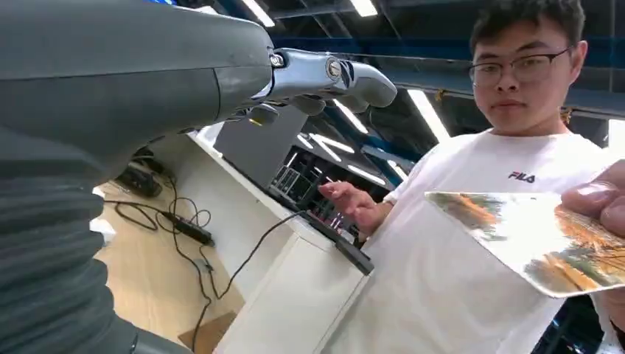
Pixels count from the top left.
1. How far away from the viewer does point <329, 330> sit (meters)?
0.553 m.
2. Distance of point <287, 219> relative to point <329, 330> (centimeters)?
Roughly 21.4 cm.
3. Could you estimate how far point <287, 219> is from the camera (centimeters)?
Depth: 50.7 cm.
